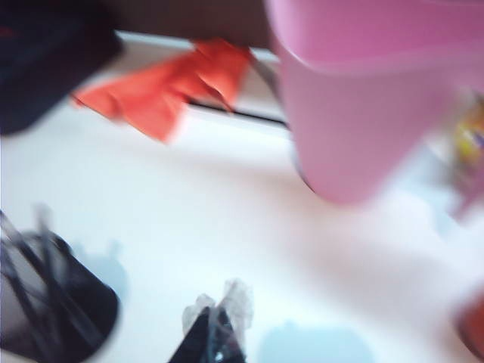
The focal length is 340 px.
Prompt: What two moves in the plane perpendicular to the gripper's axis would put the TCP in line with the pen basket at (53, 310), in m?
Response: 0.137 left and 0.135 down

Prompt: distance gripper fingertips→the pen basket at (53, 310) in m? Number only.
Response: 0.218

